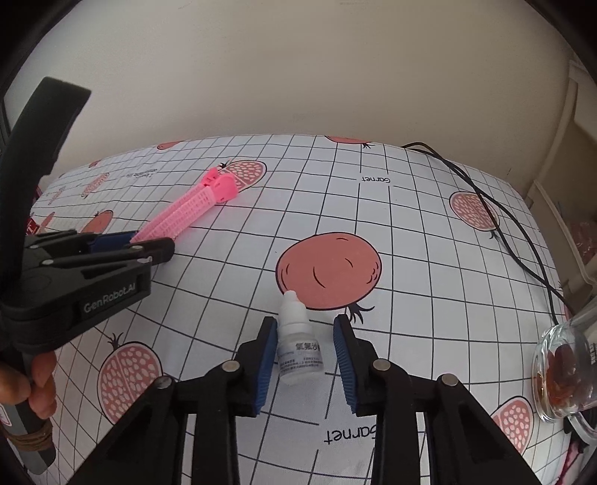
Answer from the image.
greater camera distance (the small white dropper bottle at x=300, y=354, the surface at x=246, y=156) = The surface at x=246, y=156.
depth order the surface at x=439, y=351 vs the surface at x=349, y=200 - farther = The surface at x=349, y=200.
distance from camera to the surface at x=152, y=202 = 21.1 centimeters.
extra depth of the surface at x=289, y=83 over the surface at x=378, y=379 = 19.2 centimeters.
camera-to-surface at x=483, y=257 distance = 15.2 centimeters.
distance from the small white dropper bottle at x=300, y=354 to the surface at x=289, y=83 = 35.0 centimeters.
